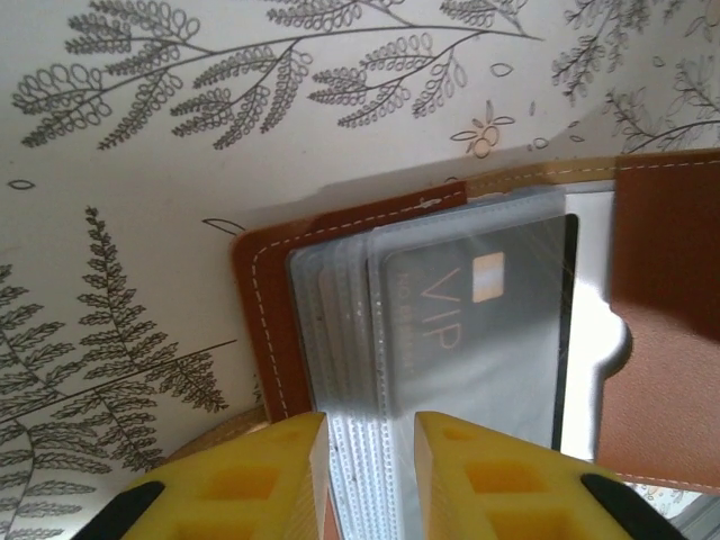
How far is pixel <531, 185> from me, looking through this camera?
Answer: 11.6 cm or so.
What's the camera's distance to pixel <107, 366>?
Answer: Roughly 8.4 cm from the viewpoint.
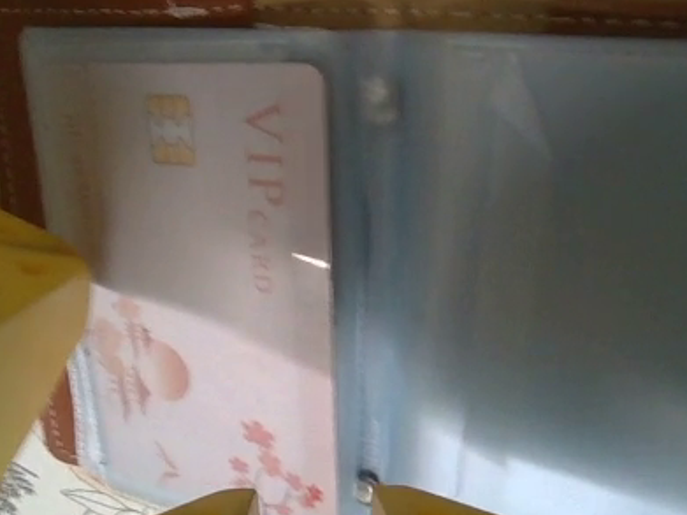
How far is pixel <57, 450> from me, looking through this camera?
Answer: 16.1 cm or so.
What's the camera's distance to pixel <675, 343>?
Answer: Roughly 10.4 cm from the viewpoint.
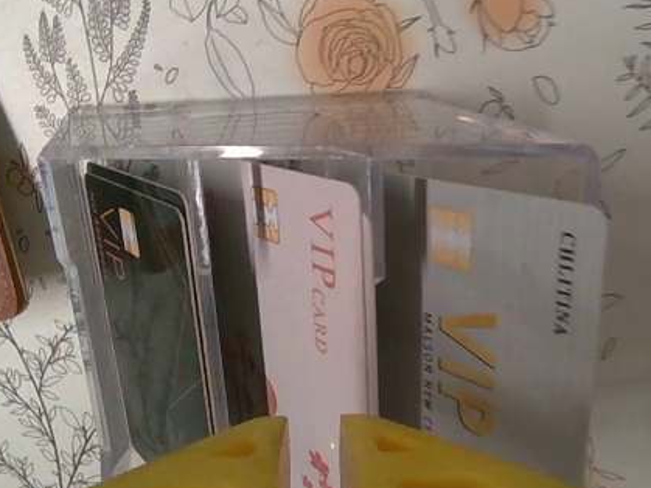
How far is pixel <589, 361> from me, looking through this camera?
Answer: 9.9 cm or so.
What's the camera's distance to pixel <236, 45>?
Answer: Roughly 15.0 cm from the viewpoint.
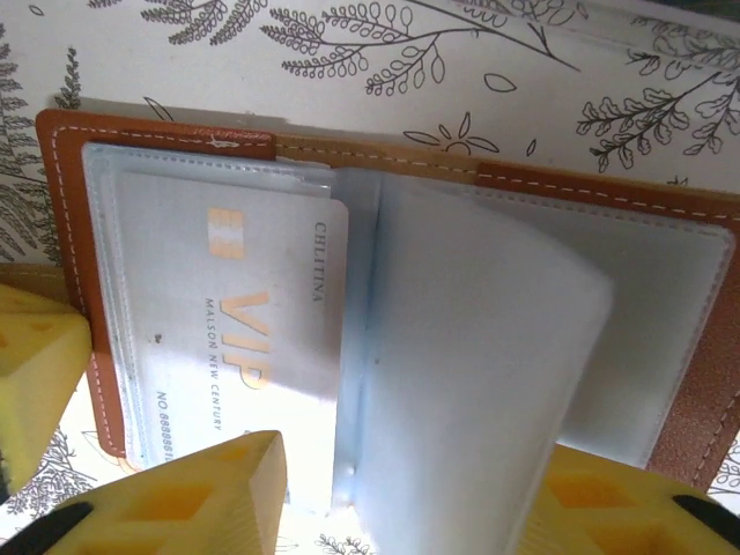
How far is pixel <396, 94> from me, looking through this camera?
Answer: 9.3 cm or so.
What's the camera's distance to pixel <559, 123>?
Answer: Roughly 9.0 cm from the viewpoint.
